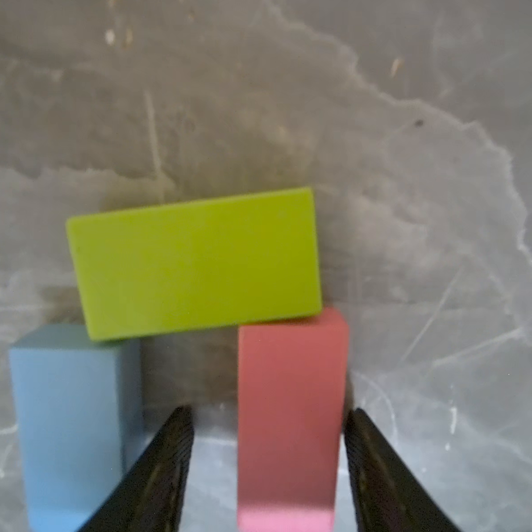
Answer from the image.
If arms enter from the left and right edges of the photo and the nearer arm always does the grasp, should the left arm take the light blue block near (70, 413)?

yes

From the camera's view, if a tape measure were pulled out from the gripper to reach the light blue block near (70, 413), which way would it extend, left or right?

left

Turn this photo 90° to the right: does the green block near (195, 262) end up above or below the pink block near (290, 404)?

above

In Hebrew reading order, which of the green block near (195, 262) or the pink block near (290, 404) would be read last?

the green block

